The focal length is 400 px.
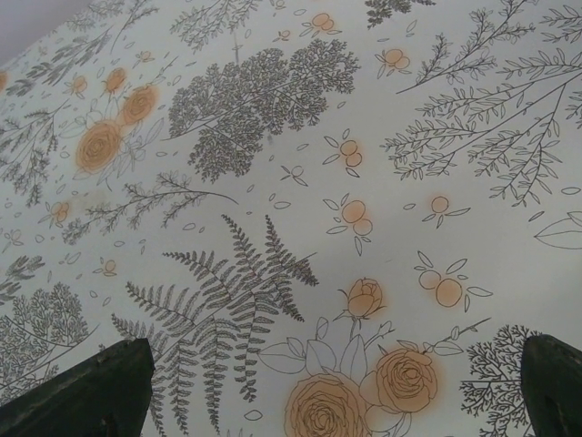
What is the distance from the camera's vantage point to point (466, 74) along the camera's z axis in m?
0.200

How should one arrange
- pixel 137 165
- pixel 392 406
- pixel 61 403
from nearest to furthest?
pixel 61 403, pixel 392 406, pixel 137 165

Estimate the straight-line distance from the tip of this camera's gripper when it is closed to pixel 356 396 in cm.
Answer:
9.3

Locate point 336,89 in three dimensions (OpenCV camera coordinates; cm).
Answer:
(2.7, -7.5, 22.9)

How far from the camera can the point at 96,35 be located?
33.5 centimetres

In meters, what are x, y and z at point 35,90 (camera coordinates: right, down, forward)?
(-0.210, -0.106, 0.343)

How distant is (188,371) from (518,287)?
0.546 feet

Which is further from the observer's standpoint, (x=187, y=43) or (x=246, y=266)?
(x=187, y=43)

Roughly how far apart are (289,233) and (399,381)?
9.0 centimetres

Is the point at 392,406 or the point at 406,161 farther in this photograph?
the point at 406,161

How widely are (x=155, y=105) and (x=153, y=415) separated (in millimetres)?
196

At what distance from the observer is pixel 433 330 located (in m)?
0.169

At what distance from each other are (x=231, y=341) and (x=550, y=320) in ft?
0.488

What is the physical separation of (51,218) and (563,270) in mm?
310

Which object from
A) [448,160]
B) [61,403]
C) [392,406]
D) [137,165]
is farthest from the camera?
[137,165]

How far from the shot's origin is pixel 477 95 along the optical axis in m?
0.194

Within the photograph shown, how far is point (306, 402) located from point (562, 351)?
130 millimetres

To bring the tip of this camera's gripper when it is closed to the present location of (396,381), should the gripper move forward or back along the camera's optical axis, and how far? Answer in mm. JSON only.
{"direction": "forward", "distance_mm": 74}

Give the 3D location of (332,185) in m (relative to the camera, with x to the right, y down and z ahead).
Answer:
(0.023, -0.018, 0.211)

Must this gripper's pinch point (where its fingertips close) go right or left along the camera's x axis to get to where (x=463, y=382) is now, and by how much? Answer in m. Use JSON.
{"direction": "right", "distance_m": 0.062}

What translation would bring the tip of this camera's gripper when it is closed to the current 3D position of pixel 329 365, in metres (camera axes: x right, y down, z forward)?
(0.008, 0.034, 0.088)

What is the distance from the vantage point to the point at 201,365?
208mm

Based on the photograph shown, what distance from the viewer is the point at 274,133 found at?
0.236 meters

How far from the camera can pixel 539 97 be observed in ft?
0.594

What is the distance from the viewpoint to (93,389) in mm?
76

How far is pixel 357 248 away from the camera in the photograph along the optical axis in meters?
0.194

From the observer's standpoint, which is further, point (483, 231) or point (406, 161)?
point (406, 161)
